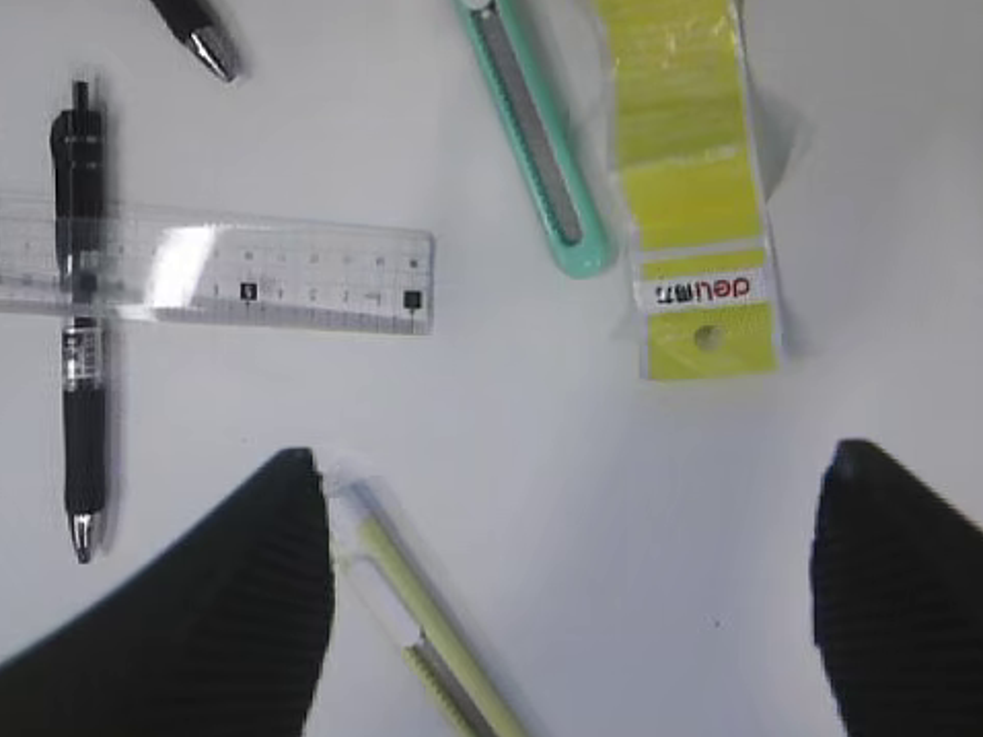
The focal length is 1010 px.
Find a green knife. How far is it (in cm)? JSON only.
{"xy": [511, 73], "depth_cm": 27.7}
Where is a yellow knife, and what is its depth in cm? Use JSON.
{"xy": [439, 651], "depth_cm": 28.9}
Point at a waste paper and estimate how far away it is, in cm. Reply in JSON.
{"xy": [677, 95], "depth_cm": 26.8}
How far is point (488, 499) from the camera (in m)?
0.292
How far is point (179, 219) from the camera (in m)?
0.311
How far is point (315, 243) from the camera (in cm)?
29.9
